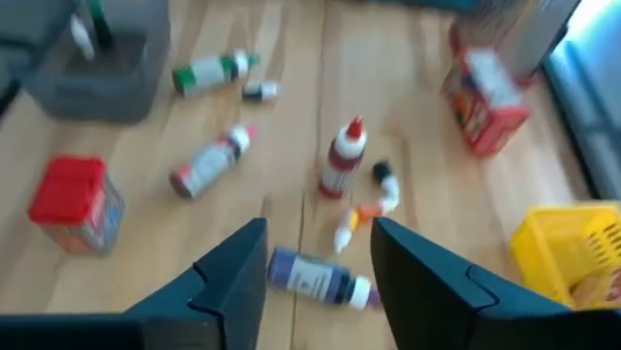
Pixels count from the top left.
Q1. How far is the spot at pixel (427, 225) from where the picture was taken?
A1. ~43.2 centimetres.

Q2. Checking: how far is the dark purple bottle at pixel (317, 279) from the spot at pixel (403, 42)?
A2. ~42.6 centimetres.

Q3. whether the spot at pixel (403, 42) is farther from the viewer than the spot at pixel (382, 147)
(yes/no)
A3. Yes.

